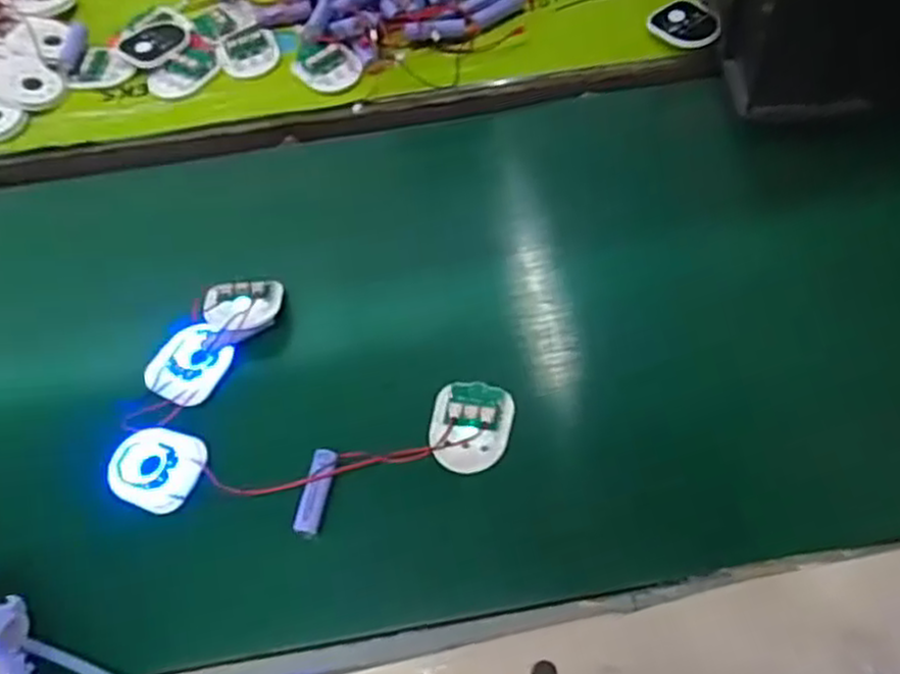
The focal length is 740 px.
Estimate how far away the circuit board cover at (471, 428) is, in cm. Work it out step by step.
Edge pixels: (471, 381), (471, 475)
Real size: about 5.8 cm
Apparent size = 475 - 381 = 94 px
Depth = focal length * real size / apparent size = 740 * 5.8 / 94 = 45.7 cm
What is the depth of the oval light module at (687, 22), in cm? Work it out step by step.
Edge pixels: (645, 25), (720, 25)
Real size: about 6.2 cm
Apparent size = 720 - 645 = 75 px
Depth = focal length * real size / apparent size = 740 * 6.2 / 75 = 61.2 cm
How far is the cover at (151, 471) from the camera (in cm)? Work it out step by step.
Edge pixels: (107, 468), (206, 468)
Real size: about 6.1 cm
Apparent size = 206 - 107 = 99 px
Depth = focal length * real size / apparent size = 740 * 6.1 / 99 = 45.6 cm
